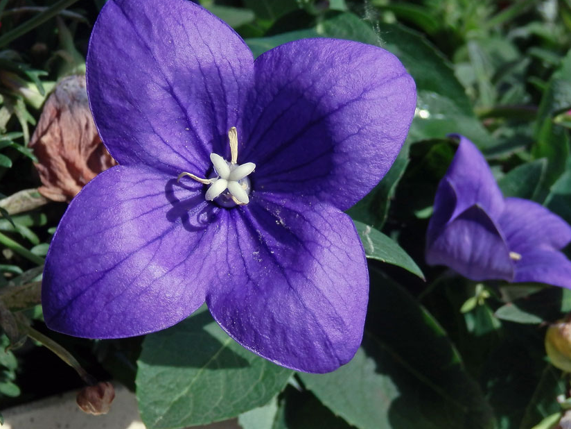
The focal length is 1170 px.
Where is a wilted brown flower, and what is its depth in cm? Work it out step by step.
Location: (68, 142)
Edges: (67, 200), (68, 77)
Size in the image = sqrt((68 - 67)**2 + (200 - 77)**2) = 123 px
Actual size ~ 2.4 cm
Depth = focal length * actual size / size in the image = 1170 * 2.4 / 123 = 22.8 cm
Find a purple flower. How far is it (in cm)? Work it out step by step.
Location: (226, 182)
Edges: (169, 325), (282, 46)
Size in the image = sqrt((282 - 169)**2 + (325 - 46)**2) = 301 px
Actual size ~ 5.3 cm
Depth = focal length * actual size / size in the image = 1170 * 5.3 / 301 = 20.6 cm
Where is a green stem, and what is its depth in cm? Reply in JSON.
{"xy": [17, 31], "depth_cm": 22.5}
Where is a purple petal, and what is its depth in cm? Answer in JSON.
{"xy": [165, 82], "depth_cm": 20.4}
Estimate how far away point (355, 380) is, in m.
0.26
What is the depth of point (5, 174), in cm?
25.0
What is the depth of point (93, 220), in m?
0.20
